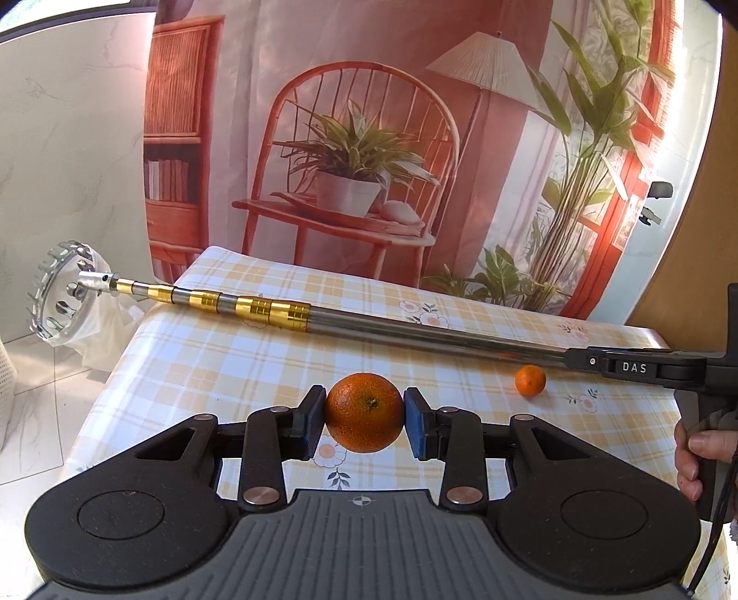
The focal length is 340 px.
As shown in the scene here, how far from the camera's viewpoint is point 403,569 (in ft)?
0.139

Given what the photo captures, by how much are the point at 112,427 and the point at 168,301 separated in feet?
0.549

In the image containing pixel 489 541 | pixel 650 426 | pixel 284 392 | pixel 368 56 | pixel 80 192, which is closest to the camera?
pixel 489 541

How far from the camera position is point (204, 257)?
46.2 cm

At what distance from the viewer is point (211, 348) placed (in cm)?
31.9

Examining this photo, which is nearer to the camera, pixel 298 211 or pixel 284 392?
pixel 284 392

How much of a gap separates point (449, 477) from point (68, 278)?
0.489 m

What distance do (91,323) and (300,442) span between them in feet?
1.429

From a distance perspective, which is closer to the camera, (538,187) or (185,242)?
(538,187)

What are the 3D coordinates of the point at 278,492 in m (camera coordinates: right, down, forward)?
(-0.017, 0.037, 0.062)

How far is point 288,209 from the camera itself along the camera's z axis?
736 millimetres

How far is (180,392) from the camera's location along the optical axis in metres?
0.268

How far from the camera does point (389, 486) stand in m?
0.242

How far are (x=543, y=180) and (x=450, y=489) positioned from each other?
762 millimetres

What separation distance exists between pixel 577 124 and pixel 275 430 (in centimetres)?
80.0

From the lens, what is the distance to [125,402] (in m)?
0.242

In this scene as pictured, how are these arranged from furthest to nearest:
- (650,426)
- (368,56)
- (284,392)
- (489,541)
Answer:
(368,56)
(650,426)
(284,392)
(489,541)

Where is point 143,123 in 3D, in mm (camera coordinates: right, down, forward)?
(-526, -452, 613)

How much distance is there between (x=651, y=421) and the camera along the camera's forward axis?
0.336 metres

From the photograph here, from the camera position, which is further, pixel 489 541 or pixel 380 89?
pixel 380 89

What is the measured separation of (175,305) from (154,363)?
0.092m

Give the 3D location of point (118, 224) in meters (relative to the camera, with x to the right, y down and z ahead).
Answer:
(-0.766, -0.275, 0.862)

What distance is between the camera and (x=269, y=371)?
0.313 meters
